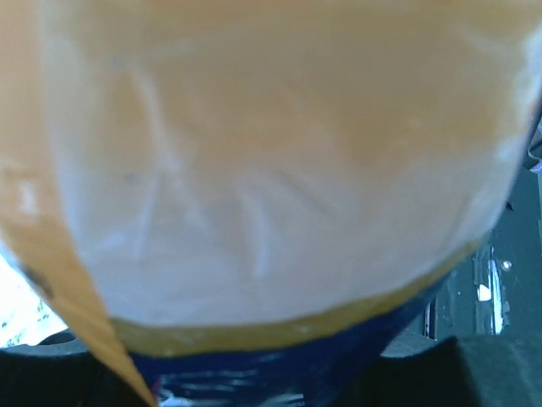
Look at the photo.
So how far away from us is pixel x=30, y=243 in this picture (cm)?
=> around 5.1 cm
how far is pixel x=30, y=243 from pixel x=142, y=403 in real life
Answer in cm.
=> around 4.3 cm
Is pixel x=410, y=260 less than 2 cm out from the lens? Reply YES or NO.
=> NO
